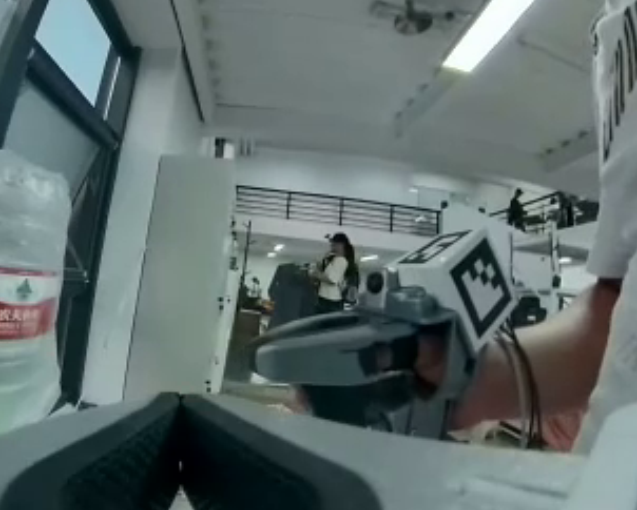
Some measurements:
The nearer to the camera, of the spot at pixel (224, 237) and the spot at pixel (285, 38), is the spot at pixel (224, 237).
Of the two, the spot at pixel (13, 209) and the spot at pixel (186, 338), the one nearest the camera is the spot at pixel (13, 209).
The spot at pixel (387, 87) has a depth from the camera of 8.8 feet.
